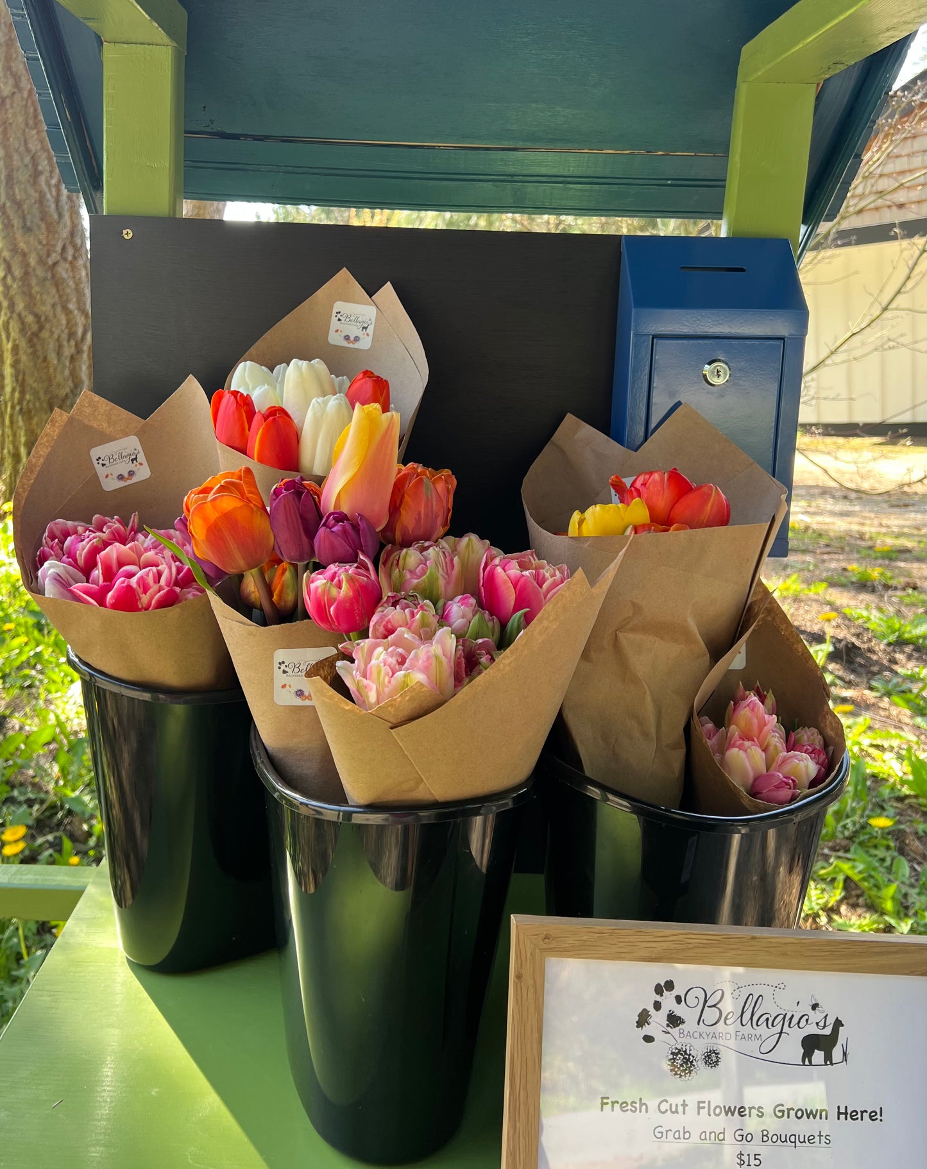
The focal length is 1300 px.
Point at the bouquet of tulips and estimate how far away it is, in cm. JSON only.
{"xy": [387, 627], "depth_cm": 80.2}
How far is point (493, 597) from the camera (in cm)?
84.9
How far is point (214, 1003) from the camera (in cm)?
103.9
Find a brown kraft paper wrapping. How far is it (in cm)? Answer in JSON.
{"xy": [651, 592], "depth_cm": 87.6}
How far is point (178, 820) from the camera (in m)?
1.012
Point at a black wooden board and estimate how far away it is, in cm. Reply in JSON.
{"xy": [450, 290], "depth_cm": 120.1}
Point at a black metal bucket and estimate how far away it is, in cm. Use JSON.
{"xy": [385, 958], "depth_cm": 84.6}
